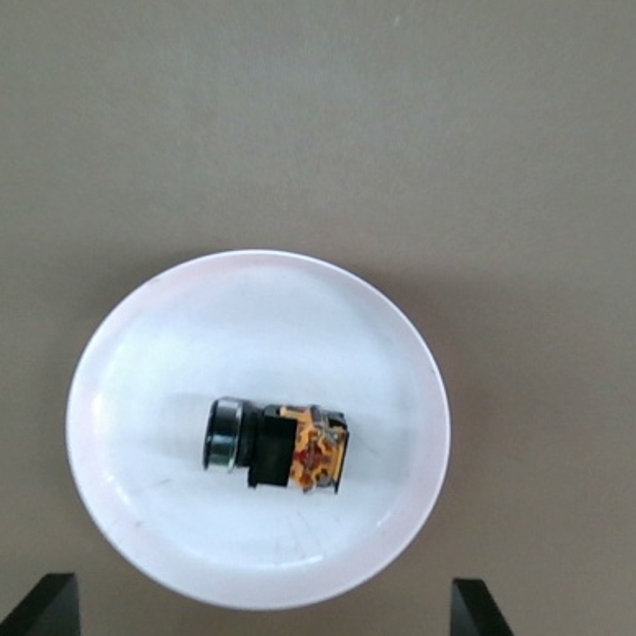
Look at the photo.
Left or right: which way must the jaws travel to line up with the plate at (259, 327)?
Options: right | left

left

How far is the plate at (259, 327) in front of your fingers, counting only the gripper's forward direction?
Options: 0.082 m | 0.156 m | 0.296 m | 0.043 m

0.156 m

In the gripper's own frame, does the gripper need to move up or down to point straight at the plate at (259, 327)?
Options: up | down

up

